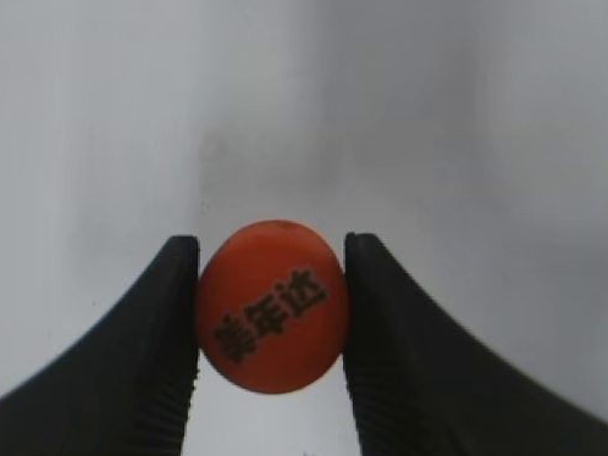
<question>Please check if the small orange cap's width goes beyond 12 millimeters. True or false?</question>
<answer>true</answer>
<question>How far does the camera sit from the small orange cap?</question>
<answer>102 millimeters</answer>
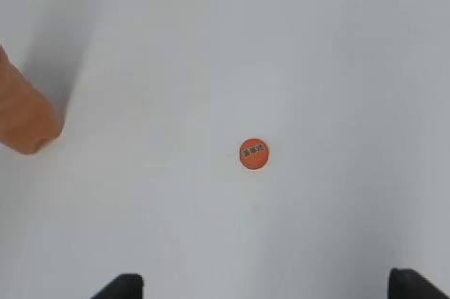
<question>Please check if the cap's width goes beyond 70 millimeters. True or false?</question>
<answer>false</answer>
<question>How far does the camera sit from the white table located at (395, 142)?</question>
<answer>476 millimeters</answer>
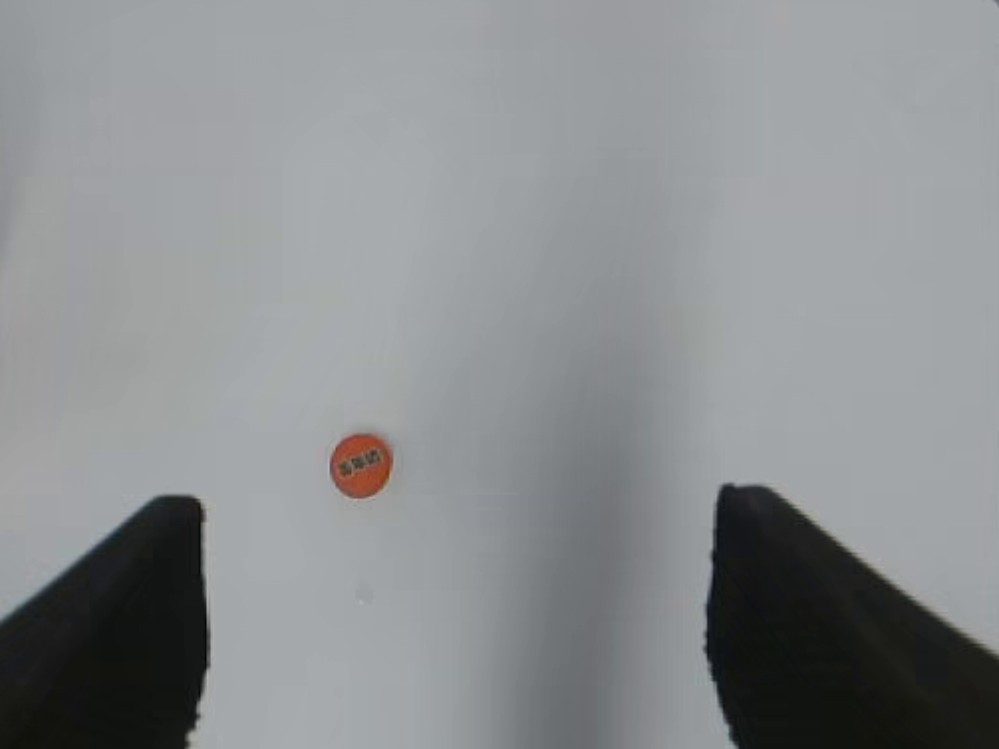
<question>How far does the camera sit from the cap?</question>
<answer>462 millimeters</answer>
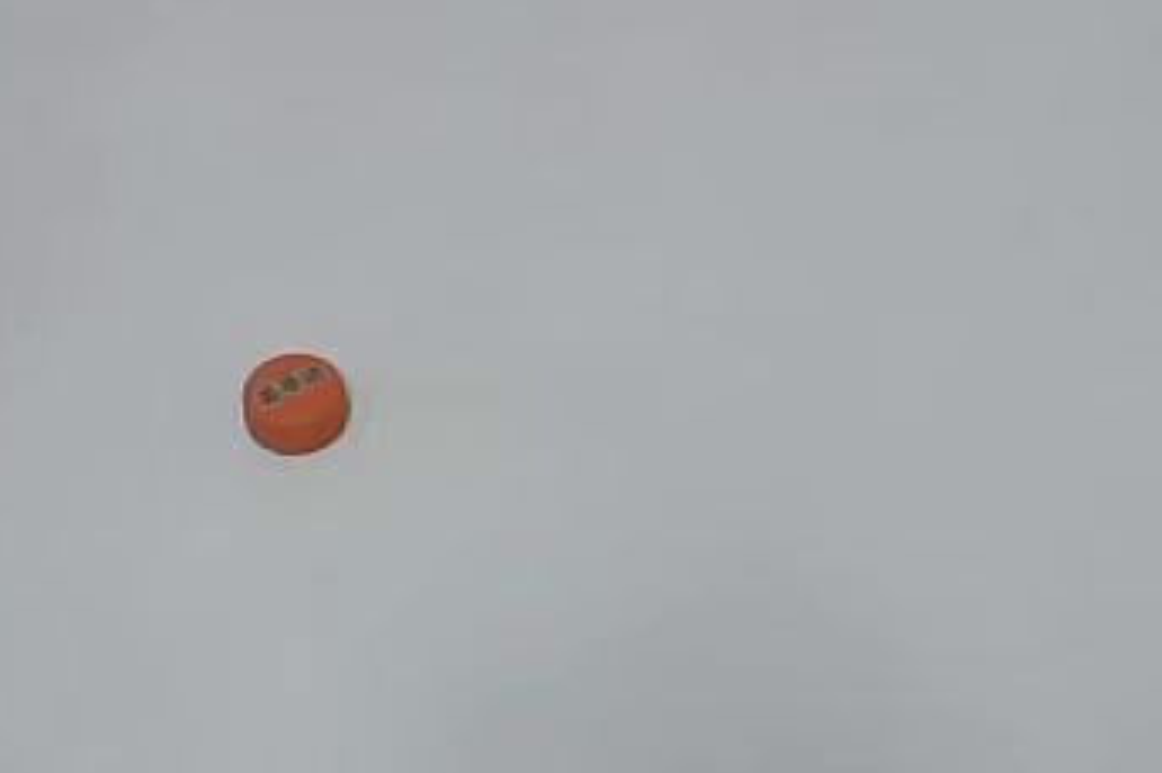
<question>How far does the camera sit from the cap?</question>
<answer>453 millimeters</answer>
